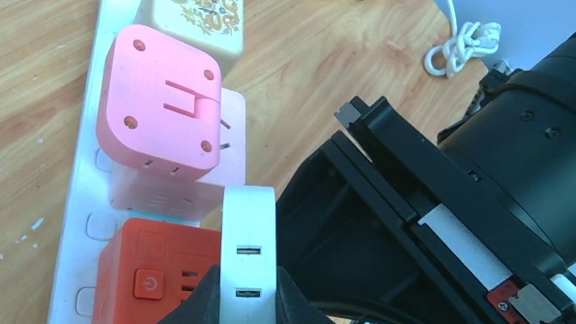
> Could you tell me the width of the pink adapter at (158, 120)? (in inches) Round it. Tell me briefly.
The physical width of the pink adapter at (158, 120) comes out to 2 in.
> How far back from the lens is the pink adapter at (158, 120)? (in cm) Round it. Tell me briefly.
In this image, the depth of the pink adapter at (158, 120) is roughly 18 cm.
